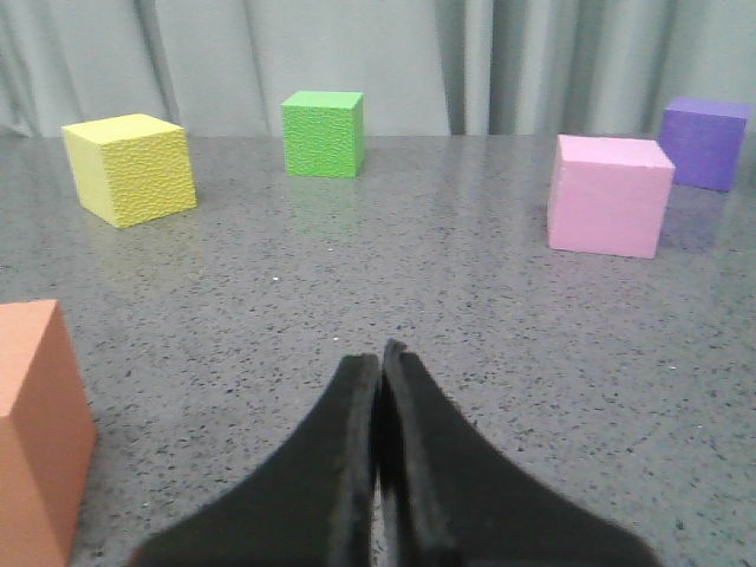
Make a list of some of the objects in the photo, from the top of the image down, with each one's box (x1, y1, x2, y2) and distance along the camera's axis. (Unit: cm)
1. green block: [282, 91, 365, 177]; 48.1 cm
2. purple block: [658, 97, 752, 190]; 46.6 cm
3. yellow block: [63, 115, 196, 228]; 39.0 cm
4. pink block: [548, 135, 674, 258]; 35.2 cm
5. orange block: [0, 300, 96, 567]; 17.4 cm

